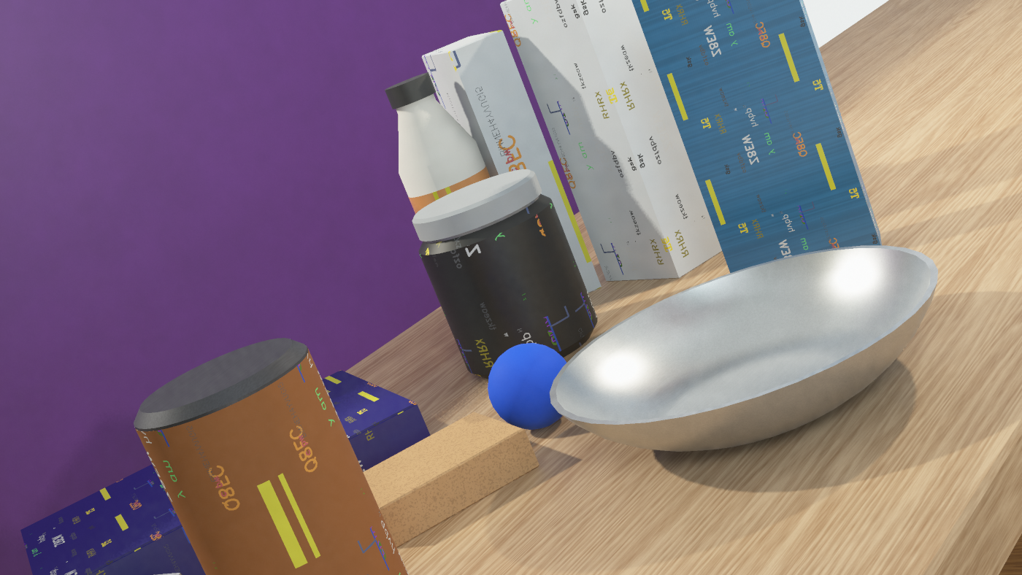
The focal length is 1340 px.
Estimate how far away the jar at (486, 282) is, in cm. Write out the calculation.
Real span ~ 8.1 cm
Edges: (439, 301), (570, 250)
Span in the image = sqrt((570 - 439)**2 + (301 - 250)**2) = 141 px
Depth = focal length * real span / span in the image = 1340 * 8.1 / 141 = 77.0 cm
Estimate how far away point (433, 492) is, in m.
0.599
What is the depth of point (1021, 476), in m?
0.474
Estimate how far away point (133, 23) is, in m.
1.143
